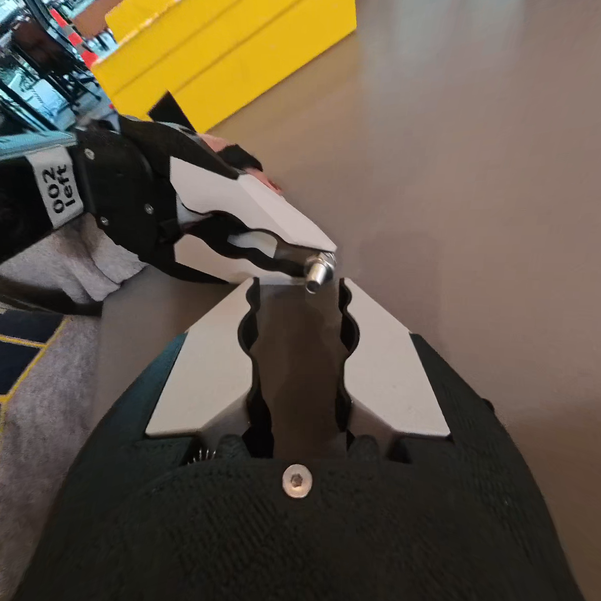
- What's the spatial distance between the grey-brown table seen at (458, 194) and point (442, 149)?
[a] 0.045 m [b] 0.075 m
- a
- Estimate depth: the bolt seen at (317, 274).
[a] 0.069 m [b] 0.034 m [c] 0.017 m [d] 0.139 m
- d
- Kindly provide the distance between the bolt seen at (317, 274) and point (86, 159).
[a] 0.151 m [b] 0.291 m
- a
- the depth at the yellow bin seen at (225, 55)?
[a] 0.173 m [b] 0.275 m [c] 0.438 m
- b
